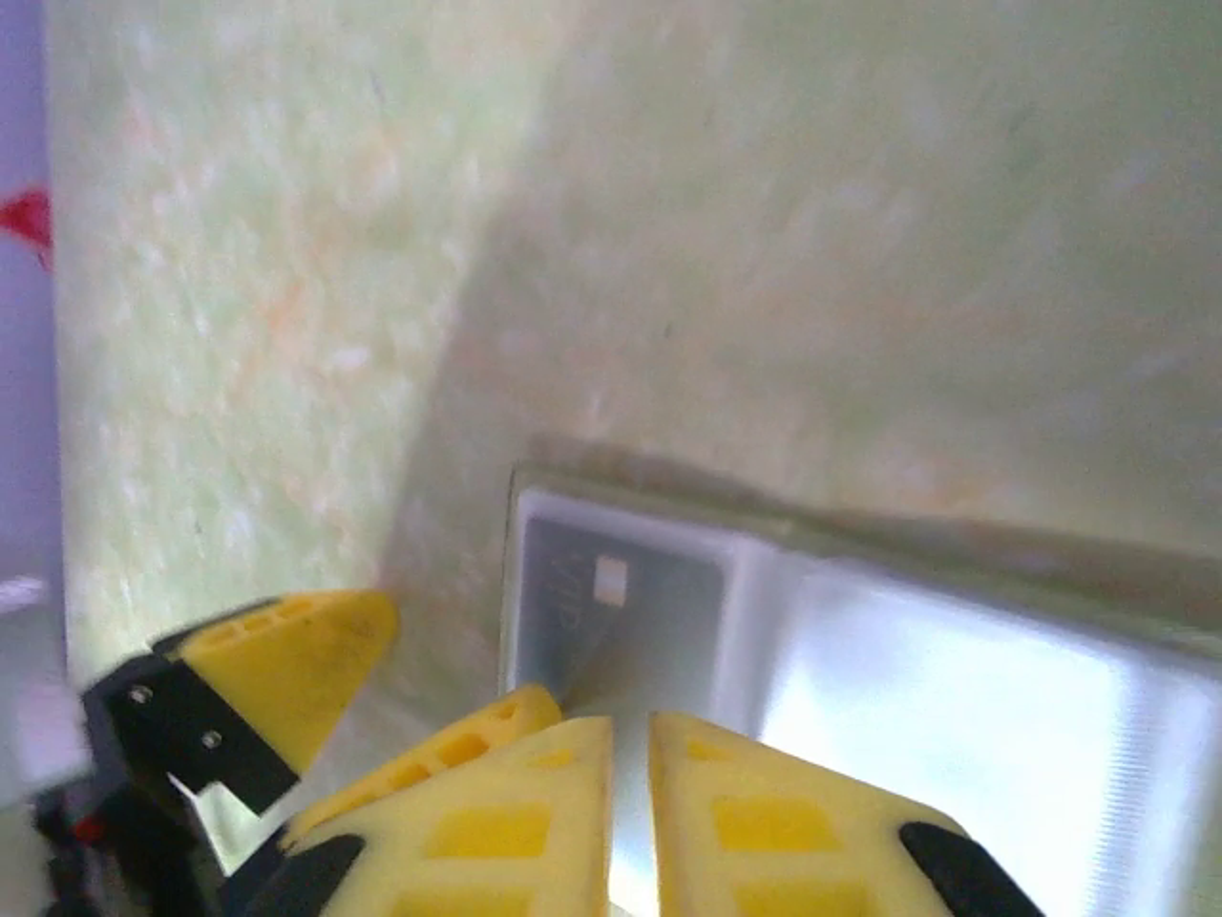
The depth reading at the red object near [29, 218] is 482 mm.
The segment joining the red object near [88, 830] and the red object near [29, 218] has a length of 482 mm.
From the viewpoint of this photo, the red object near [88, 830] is 161 mm away.
